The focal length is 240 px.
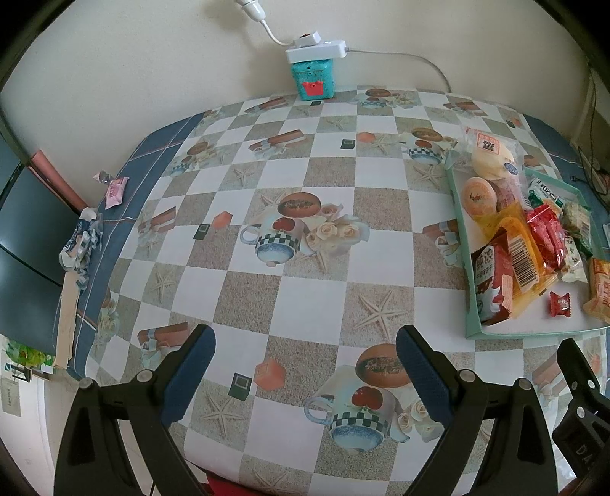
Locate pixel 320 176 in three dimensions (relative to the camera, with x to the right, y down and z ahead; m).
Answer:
(0.021, -0.112, 0.291)

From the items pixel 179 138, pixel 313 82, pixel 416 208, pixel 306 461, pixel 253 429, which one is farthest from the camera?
pixel 179 138

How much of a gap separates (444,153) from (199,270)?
0.372m

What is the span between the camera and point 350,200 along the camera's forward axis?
0.264m

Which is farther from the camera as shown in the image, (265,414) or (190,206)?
(190,206)

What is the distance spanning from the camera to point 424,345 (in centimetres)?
8.6

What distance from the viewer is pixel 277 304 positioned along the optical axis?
225 millimetres

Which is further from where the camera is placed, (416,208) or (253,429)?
(416,208)

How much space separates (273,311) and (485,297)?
19.6cm

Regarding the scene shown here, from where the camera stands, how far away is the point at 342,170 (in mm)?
287

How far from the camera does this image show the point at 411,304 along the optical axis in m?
0.198

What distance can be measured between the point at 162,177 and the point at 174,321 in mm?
315

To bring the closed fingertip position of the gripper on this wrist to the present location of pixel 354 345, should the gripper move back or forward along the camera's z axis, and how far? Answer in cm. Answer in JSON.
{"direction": "forward", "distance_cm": 6.2}

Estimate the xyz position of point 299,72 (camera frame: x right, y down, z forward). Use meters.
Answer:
(-0.009, -0.363, 0.340)

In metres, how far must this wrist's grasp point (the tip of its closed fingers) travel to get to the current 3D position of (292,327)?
0.086

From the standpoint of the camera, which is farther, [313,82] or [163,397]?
[313,82]

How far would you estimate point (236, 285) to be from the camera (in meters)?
0.244

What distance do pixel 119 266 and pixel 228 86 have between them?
1.580ft

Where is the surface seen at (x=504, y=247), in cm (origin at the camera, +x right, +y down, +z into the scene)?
(17.9, -1.3, 15.2)

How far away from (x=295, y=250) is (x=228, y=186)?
16.3 centimetres

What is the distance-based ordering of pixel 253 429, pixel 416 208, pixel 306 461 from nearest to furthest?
pixel 306 461 → pixel 253 429 → pixel 416 208

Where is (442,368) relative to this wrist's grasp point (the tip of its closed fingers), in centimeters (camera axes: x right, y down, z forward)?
(5.2, 0.5, -6.0)

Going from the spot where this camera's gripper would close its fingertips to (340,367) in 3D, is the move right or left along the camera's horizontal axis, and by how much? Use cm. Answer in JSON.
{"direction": "right", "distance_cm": 3.2}

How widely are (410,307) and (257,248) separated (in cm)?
17.2

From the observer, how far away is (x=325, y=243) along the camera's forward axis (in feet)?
0.801

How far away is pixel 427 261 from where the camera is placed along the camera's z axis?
0.212 metres

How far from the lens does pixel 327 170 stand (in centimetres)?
29.3
